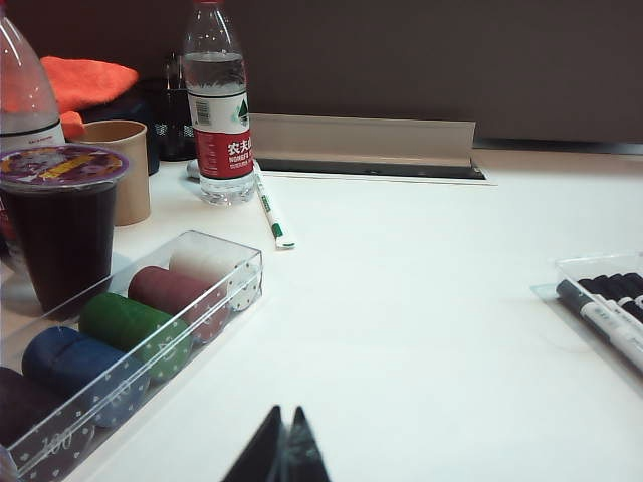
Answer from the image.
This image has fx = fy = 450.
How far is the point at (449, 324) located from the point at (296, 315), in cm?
12.0 cm
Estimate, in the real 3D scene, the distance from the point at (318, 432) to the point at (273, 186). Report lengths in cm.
38.0 cm
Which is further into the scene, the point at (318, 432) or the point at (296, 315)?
the point at (296, 315)
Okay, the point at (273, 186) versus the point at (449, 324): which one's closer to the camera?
the point at (449, 324)
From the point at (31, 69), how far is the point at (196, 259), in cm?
19.7 cm
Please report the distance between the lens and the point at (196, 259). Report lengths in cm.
36.0 cm
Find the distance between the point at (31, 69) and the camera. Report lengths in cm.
35.8 cm
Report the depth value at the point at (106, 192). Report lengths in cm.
33.3 cm
